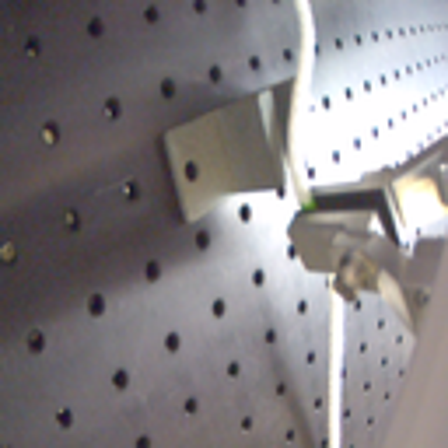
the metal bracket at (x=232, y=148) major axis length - 4.5 centimetres
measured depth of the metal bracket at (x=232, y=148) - 15.3 centimetres
